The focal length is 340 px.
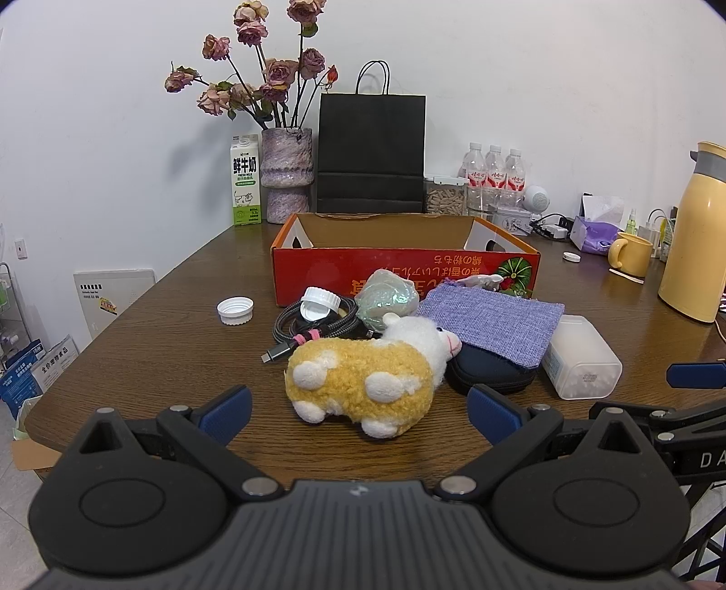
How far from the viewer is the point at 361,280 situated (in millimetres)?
375

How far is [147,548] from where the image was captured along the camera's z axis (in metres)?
0.04

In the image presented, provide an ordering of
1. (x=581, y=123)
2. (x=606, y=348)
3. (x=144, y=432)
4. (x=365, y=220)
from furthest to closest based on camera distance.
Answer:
1. (x=581, y=123)
2. (x=365, y=220)
3. (x=606, y=348)
4. (x=144, y=432)

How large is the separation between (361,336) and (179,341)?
7.53 inches

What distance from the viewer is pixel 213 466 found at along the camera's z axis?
0.07 metres

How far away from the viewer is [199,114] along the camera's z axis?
0.78 metres

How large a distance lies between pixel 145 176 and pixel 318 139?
561 millimetres

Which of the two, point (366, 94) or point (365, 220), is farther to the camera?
point (366, 94)

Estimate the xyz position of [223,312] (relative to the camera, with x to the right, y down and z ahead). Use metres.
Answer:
(-0.149, 0.009, 0.348)

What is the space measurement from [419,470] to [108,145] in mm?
1217

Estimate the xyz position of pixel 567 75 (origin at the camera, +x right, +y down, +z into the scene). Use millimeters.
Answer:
(630, -696, 715)

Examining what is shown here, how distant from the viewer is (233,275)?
1.610 ft

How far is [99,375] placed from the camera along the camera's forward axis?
0.26 m

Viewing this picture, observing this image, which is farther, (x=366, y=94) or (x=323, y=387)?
(x=366, y=94)

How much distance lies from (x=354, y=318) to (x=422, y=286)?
10.6 centimetres

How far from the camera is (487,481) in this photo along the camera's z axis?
61mm

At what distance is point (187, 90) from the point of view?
2.445 feet

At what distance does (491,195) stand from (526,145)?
8.69 inches

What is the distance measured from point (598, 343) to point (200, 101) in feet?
2.63

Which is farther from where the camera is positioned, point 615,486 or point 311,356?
point 311,356

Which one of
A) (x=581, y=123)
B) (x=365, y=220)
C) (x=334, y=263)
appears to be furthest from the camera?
(x=581, y=123)

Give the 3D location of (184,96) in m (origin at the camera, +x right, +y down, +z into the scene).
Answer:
(-0.513, -0.602, 0.752)

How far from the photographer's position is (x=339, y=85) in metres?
0.76
